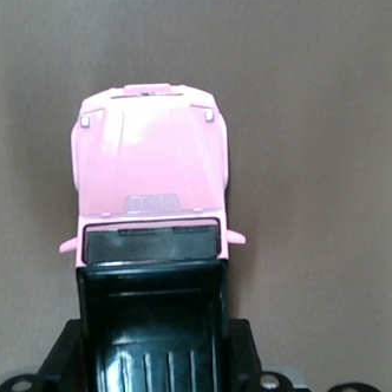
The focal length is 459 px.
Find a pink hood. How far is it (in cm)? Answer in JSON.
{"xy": [149, 171], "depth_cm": 15.0}
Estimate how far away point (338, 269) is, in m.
0.181
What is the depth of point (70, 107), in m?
0.169
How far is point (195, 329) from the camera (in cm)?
13.6
